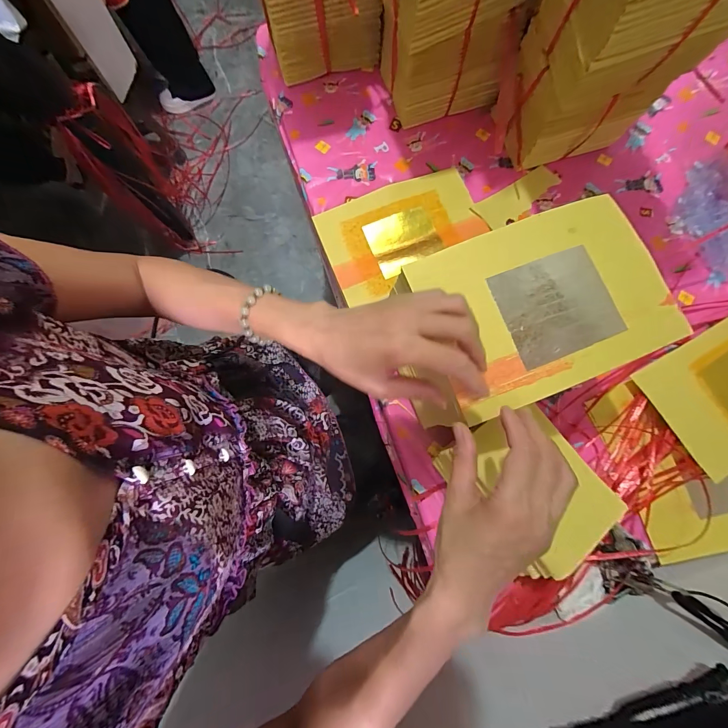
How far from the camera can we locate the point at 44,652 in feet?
0.485

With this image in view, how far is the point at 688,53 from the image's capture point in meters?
0.353

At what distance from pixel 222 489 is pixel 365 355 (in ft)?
0.608

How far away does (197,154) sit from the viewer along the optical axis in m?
1.354

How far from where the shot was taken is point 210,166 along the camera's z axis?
53.60 inches

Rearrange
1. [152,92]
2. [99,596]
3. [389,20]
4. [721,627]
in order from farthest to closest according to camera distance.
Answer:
[152,92], [389,20], [721,627], [99,596]

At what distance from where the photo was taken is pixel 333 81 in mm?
534

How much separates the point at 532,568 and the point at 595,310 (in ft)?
0.911

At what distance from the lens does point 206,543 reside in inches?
9.41

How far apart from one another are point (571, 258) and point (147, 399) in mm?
386

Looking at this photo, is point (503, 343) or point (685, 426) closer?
point (503, 343)

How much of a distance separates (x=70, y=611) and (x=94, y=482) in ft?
0.198

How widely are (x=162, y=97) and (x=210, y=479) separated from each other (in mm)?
1745

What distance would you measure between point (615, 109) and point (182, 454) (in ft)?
2.105

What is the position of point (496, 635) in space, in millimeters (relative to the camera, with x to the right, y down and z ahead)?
(160, 329, 395)

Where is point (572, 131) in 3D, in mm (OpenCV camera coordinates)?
(290, -323, 453)

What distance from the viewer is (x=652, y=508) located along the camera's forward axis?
1.428 feet

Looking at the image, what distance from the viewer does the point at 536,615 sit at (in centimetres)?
40.0

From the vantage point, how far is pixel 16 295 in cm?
22.2

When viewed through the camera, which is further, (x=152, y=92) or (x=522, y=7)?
(x=152, y=92)

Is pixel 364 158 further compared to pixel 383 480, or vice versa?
pixel 383 480

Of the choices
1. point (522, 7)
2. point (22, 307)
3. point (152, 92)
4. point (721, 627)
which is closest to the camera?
point (22, 307)

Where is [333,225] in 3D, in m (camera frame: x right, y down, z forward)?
(-0.044, -0.200, 0.474)
